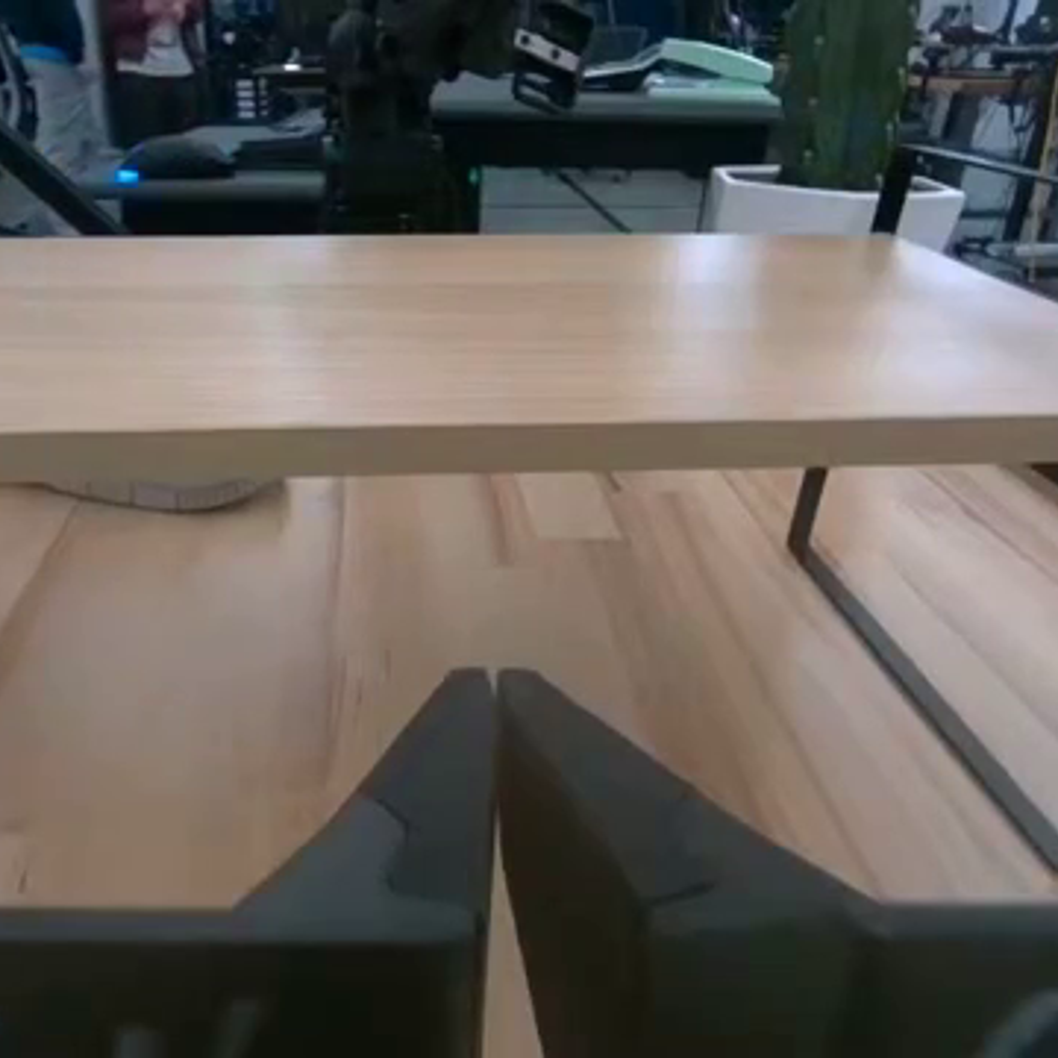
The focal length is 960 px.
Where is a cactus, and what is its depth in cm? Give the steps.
Pixel: (821, 107)
Endpoints: (780, 86), (900, 98)
Span in pixels = sqrt((900 - 780)^2 + (98 - 86)^2) = 121 px
Actual span: about 6.5 cm
Distance from the camera = focal length * actual span / span in pixels = 960 * 6.5 / 121 = 51.6 cm
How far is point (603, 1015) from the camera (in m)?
0.07
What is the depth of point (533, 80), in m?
0.54
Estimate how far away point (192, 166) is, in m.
1.08
